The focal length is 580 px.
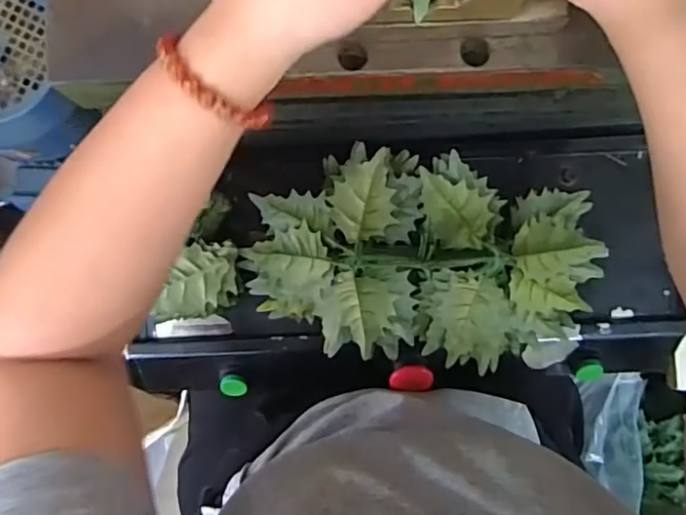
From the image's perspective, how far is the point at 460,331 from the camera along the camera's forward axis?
0.477 metres

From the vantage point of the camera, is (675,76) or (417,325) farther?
(417,325)

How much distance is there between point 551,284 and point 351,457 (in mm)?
248

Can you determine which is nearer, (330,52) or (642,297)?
(330,52)

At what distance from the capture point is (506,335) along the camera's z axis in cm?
50.1

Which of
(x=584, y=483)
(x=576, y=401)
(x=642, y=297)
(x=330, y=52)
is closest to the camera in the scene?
(x=584, y=483)

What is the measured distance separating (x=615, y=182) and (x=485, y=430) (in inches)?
11.61

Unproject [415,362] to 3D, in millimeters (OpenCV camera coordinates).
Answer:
(67, 96, 529)

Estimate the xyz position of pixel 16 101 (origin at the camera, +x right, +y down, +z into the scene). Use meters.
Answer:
(-0.324, -0.154, 0.573)

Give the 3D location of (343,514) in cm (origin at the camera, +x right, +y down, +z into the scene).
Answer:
(0.0, 12.8, 28.8)

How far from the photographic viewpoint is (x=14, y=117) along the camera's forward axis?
22.54 inches

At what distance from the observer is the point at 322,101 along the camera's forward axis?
44.7cm

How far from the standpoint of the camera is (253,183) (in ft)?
1.735

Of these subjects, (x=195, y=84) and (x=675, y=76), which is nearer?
(x=195, y=84)

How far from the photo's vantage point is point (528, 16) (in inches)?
14.79

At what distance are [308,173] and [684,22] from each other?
12.07 inches

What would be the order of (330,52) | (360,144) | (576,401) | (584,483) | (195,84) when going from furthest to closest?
1. (576,401)
2. (360,144)
3. (330,52)
4. (584,483)
5. (195,84)

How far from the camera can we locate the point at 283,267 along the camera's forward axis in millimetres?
485

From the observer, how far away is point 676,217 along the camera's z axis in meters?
0.345

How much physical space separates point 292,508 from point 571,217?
35.8cm

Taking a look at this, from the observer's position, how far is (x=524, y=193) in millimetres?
524

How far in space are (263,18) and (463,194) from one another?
0.278m

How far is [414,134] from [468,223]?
86 millimetres
